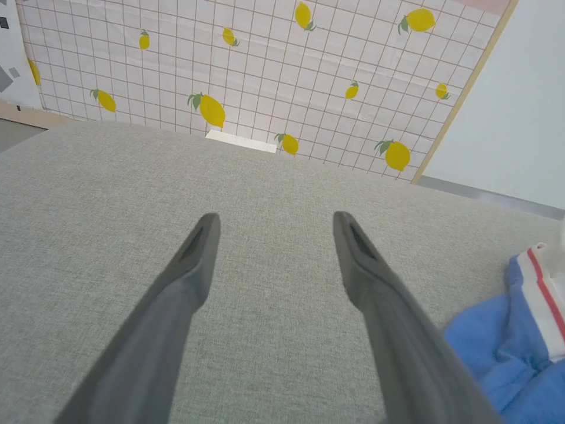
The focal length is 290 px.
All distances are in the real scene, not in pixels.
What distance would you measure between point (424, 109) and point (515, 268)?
0.674 m

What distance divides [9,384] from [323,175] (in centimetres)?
33.4

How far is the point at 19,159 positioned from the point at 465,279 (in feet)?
1.486

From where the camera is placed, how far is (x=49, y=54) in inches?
30.24

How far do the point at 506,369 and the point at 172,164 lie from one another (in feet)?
1.055

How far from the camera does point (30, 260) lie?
0.600ft

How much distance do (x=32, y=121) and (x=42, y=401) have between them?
1154mm

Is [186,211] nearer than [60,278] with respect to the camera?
No

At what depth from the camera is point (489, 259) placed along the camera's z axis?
301mm

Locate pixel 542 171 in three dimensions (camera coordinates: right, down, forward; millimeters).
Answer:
(978, -154, 1091)

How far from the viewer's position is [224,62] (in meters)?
0.764

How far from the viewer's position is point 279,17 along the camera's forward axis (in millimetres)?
693

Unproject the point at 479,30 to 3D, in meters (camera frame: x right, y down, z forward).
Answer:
(0.483, -0.445, 0.690)

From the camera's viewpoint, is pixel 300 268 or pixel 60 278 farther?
pixel 300 268

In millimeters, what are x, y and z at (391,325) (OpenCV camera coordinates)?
(25, 26, 67)

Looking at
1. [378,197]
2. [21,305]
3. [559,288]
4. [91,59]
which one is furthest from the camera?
[91,59]

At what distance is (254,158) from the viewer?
37.6cm

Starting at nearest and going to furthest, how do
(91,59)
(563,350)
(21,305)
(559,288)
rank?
1. (21,305)
2. (563,350)
3. (559,288)
4. (91,59)

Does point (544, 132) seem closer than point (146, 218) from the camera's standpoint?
No

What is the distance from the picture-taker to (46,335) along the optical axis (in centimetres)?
15.1

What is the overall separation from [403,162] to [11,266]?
949 millimetres

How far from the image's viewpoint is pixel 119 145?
12.68 inches

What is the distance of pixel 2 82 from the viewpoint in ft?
2.701
